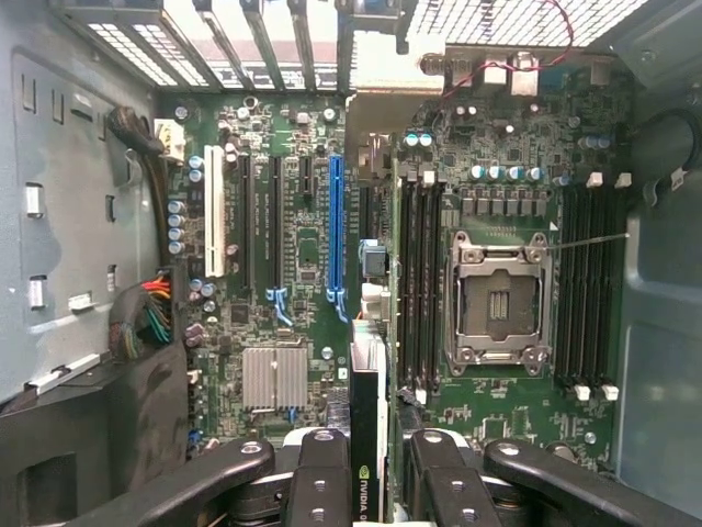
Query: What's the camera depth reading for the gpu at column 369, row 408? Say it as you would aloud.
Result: twelve centimetres
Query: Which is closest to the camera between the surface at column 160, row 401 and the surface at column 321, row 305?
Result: the surface at column 160, row 401
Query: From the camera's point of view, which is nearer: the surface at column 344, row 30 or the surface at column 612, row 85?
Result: the surface at column 344, row 30
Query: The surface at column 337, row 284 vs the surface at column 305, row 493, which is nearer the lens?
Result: the surface at column 305, row 493
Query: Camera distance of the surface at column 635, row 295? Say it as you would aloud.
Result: thirty centimetres
